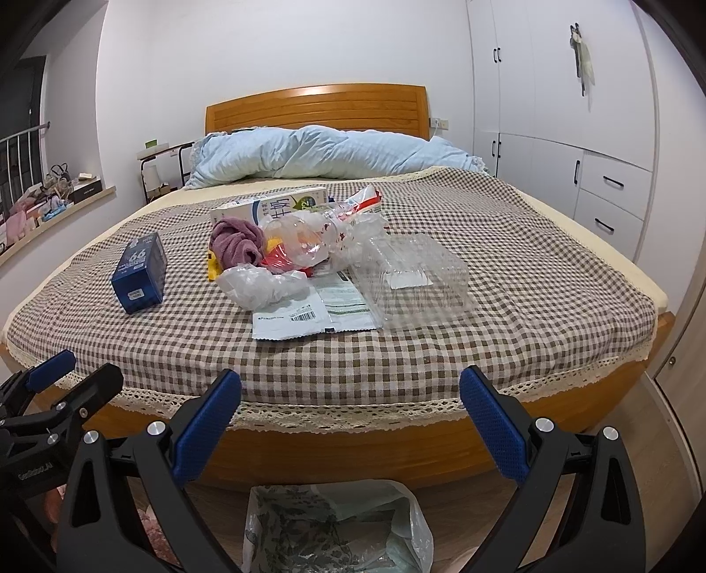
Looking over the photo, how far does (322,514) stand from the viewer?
349 millimetres

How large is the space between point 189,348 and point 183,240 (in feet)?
1.358

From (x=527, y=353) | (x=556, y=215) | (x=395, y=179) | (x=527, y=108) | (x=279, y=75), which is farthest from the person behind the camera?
(x=279, y=75)

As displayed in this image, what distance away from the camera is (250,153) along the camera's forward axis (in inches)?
43.50

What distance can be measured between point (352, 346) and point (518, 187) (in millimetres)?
1810

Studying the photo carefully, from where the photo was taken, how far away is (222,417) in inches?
3.50

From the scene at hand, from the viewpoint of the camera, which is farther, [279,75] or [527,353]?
[279,75]

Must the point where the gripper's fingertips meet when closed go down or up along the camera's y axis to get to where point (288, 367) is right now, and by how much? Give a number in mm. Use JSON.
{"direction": "down", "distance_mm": 24}

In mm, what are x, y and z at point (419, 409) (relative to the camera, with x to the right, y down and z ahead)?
(59, 100, 212)

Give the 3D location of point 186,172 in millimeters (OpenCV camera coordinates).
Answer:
(-1213, -889, 1607)

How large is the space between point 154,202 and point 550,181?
2.180m

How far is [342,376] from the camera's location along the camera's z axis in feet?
0.679

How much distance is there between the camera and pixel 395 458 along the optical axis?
0.290 m

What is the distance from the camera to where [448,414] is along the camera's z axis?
0.718ft

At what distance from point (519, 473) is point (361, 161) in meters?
1.055

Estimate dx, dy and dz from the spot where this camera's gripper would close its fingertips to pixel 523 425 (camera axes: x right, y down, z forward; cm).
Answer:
(5.5, 0.7, -6.2)

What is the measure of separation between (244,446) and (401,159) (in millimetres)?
1020

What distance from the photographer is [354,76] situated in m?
1.646

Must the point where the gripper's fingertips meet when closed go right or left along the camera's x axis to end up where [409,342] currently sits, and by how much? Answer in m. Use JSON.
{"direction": "right", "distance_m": 0.050}

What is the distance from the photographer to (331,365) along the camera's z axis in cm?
21.1

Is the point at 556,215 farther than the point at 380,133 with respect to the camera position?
No

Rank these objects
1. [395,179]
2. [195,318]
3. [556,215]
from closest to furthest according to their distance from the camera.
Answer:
[195,318] → [556,215] → [395,179]

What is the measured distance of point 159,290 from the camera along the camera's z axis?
0.278 m

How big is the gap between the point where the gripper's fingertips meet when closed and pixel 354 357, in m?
0.088

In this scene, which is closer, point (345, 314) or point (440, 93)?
point (345, 314)

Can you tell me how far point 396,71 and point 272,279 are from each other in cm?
227.3

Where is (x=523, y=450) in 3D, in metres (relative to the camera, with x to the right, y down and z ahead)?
(0.052, 0.048, 0.059)
